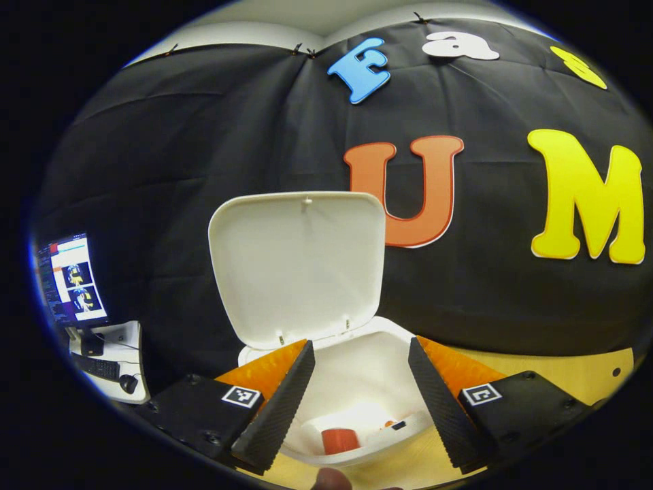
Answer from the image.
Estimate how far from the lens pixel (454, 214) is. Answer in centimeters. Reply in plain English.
The z-distance from the camera to pixel (454, 214) is 39.2 centimeters.

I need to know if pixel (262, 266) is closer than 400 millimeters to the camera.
yes

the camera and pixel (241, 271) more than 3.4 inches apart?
yes

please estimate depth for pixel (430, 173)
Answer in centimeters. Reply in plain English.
Measured from the camera, pixel (430, 173) is 41.3 centimeters away.

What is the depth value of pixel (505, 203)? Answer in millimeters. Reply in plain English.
Pixel (505, 203) has a depth from the camera of 310 millimeters.

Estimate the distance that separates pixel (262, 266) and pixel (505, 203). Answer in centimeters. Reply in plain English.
The estimated distance from pixel (505, 203) to pixel (262, 266) is 43.4 centimeters.

